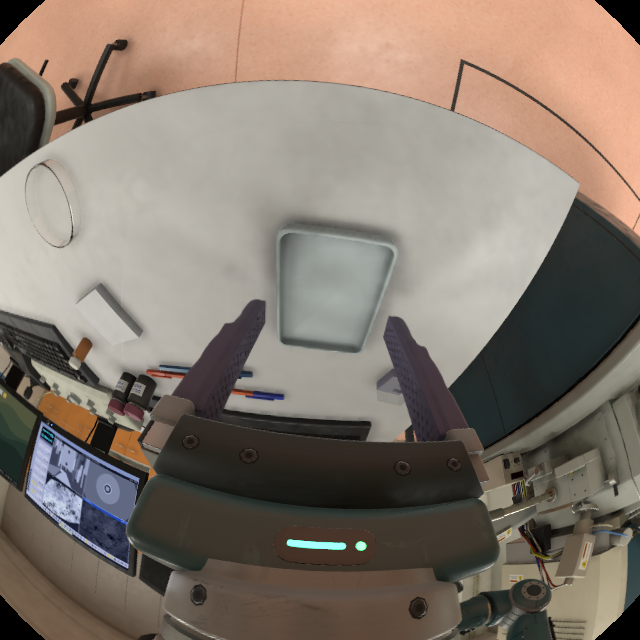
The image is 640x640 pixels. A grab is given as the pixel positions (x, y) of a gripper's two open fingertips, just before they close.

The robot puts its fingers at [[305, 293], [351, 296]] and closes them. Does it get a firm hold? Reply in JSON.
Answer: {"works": false, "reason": "slips"}

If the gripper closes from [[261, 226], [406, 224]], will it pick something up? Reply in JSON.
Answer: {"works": false, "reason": "slips"}

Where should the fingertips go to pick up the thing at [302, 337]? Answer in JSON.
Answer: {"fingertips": [[268, 287], [387, 303]]}

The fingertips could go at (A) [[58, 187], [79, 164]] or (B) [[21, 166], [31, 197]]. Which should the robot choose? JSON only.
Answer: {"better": "A", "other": "finger_hits_object"}

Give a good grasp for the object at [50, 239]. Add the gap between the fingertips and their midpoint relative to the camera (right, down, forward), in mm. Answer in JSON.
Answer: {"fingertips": [[65, 228], [75, 250]], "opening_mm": 26, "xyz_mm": [-240, -77, 151]}

